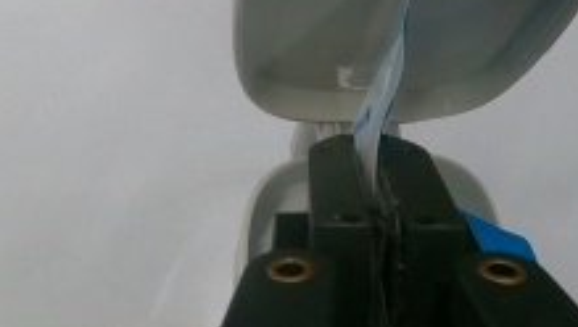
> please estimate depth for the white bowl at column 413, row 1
0.127 m
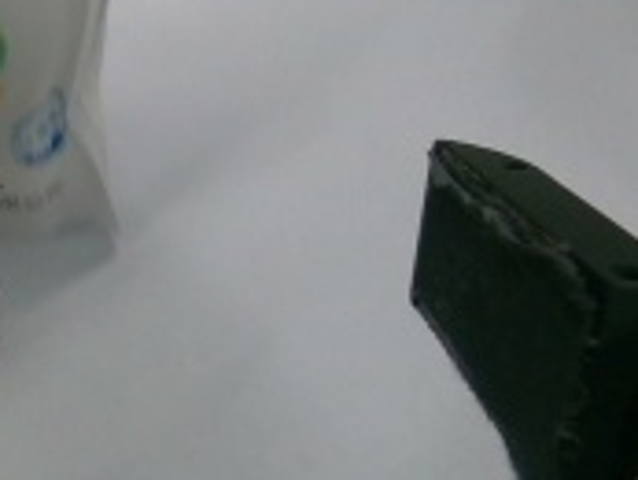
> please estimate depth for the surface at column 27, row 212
0.186 m
